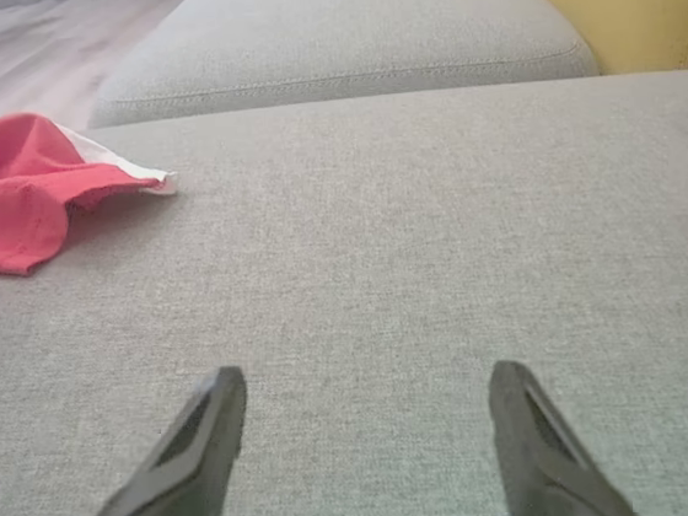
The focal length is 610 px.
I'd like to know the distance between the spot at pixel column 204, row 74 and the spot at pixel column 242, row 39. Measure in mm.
75 mm

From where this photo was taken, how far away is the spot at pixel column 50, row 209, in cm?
26.4 cm

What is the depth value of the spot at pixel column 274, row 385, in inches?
7.7 in

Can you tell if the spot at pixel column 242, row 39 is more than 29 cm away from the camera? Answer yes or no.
yes

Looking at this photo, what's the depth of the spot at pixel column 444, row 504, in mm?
156 mm

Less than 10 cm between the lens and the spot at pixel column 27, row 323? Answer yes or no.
no

